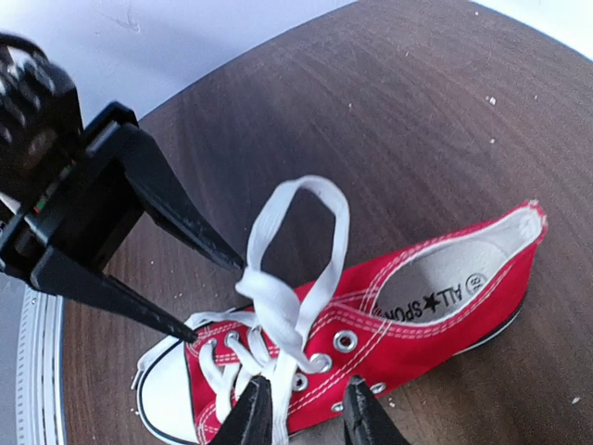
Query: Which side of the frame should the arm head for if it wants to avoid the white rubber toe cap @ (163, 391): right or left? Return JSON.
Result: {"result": "right"}
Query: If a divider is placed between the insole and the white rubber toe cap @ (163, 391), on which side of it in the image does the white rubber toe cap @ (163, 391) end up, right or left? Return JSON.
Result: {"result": "left"}
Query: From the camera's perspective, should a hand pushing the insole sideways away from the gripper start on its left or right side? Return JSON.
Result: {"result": "left"}
